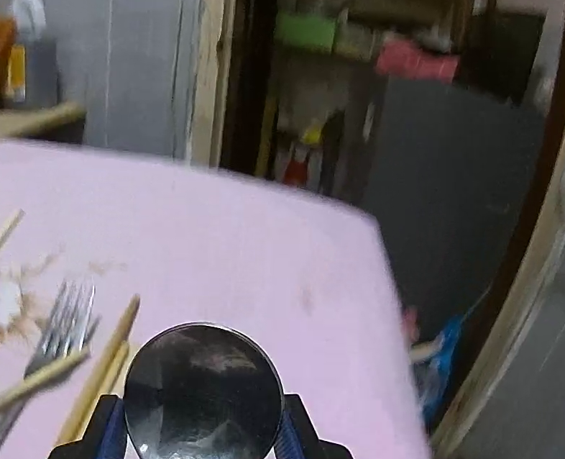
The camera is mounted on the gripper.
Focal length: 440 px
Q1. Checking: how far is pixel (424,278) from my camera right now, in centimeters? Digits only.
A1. 123.6

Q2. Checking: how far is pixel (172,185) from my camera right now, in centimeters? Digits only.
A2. 41.3

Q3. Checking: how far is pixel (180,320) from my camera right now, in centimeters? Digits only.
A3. 24.0

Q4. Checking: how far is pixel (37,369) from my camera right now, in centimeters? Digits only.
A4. 18.2

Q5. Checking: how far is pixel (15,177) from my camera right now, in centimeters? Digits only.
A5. 38.5

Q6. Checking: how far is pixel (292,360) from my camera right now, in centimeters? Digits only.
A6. 22.7

